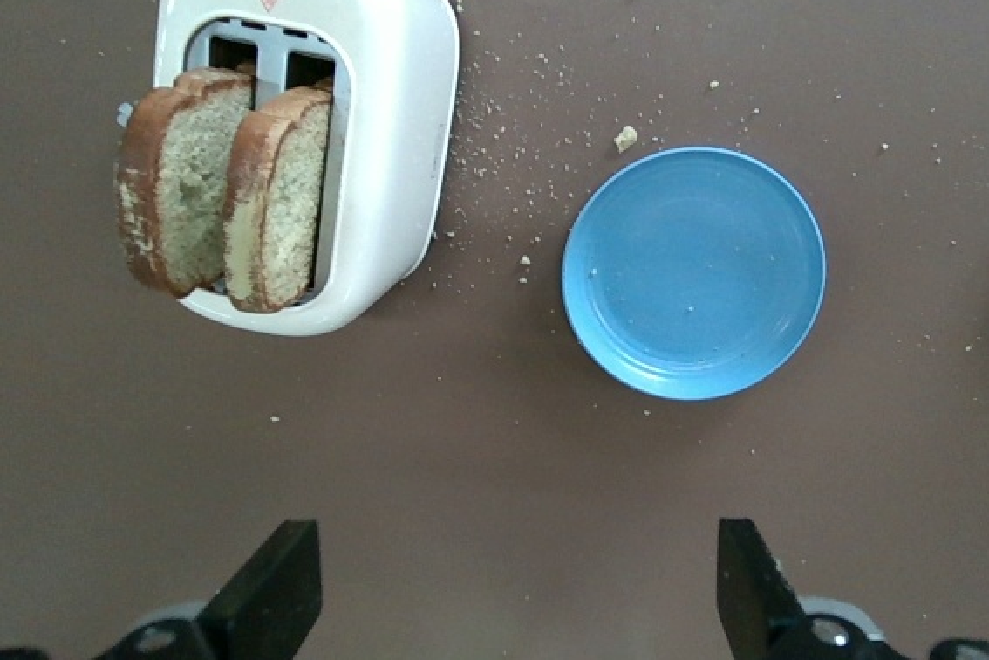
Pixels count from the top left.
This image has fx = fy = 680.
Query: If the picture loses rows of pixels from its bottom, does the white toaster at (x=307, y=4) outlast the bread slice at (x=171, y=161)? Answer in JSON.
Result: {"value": "yes"}
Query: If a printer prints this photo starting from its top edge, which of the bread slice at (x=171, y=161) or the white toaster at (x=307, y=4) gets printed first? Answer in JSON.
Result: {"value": "the white toaster"}
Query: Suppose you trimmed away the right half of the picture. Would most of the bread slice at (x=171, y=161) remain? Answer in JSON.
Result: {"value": "yes"}
